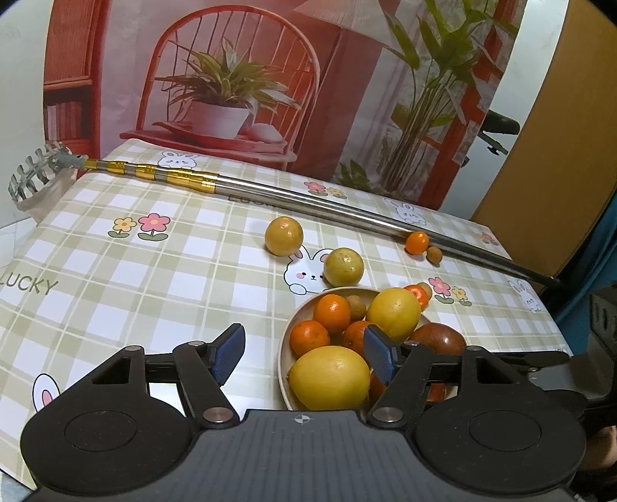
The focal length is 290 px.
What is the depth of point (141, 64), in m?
0.45
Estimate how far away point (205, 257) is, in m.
0.30
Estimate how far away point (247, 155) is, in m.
0.67
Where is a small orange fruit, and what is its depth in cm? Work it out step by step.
Pixel: (307, 335)
Edge pixels: (289, 343), (325, 329)
Span in pixels = √((325 − 289)² + (343 − 329)²) = 39 px
Physical span ≈ 3.2 cm
Distance = focal length × physical span / span in pixels = 290 × 3.2 / 39 = 23.8 cm
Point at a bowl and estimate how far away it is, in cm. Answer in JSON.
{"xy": [305, 312], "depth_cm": 25.2}
